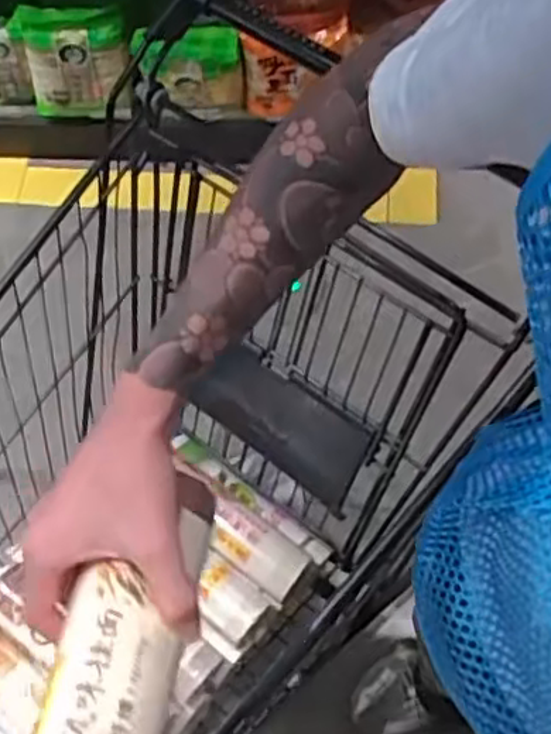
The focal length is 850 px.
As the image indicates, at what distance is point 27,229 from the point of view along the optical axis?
1.816 metres

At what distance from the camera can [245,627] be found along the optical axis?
0.939m

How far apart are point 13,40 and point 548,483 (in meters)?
1.376

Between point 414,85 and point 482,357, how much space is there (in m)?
0.449

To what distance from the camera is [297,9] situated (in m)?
1.467

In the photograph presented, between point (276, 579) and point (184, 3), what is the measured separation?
0.621 meters

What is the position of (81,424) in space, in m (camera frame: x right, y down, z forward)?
(-0.235, 0.066, 1.024)

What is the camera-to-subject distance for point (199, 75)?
5.038ft

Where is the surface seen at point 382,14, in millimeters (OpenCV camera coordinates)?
(182, -614, 1455)

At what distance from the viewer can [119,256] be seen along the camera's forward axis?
950 mm

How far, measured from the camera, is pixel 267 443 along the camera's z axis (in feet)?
3.228

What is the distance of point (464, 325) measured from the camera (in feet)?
2.401

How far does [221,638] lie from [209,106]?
3.451ft

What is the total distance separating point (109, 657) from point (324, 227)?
0.817 feet

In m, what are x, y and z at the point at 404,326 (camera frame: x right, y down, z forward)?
(0.114, -0.038, 0.770)

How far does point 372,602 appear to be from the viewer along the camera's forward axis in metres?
1.074

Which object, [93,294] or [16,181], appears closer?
[93,294]

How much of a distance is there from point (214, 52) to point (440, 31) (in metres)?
1.255

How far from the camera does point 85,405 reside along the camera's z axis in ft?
3.350
